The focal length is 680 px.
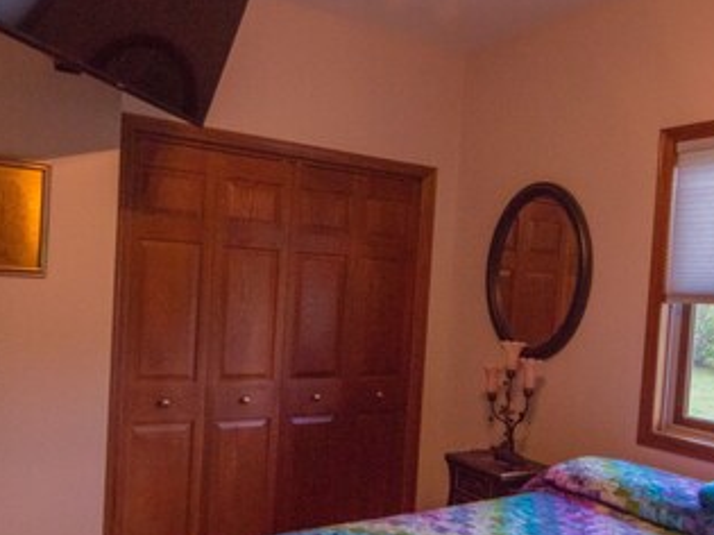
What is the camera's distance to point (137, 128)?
2729 millimetres

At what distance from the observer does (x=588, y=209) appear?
114 inches

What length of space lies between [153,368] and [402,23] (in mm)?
1929

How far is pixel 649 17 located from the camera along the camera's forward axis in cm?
276

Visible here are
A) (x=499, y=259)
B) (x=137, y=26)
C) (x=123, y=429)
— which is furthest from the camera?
(x=499, y=259)

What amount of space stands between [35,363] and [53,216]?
0.47m

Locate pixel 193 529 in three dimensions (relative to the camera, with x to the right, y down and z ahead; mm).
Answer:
(-715, 1149, 2878)

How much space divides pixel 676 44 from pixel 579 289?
987 millimetres

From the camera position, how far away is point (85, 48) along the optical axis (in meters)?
1.71

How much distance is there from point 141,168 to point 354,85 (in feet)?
3.59

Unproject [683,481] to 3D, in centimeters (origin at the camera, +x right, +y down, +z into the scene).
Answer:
(107, 71, 220)

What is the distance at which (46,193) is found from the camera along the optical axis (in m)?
2.14

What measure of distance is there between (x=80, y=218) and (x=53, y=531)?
1.01m

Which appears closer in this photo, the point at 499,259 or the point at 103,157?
the point at 103,157

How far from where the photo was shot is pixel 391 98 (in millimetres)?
3383

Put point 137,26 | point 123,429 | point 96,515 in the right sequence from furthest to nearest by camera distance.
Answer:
point 123,429 → point 96,515 → point 137,26

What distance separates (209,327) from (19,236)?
3.26ft

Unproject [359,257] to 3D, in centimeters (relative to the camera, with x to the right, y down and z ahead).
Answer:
(1, -4, 333)

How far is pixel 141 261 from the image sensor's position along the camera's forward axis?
2.77 metres

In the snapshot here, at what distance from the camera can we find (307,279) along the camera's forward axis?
3183mm

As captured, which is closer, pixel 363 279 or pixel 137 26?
pixel 137 26

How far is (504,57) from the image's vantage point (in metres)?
3.38

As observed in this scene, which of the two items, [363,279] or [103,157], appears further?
[363,279]
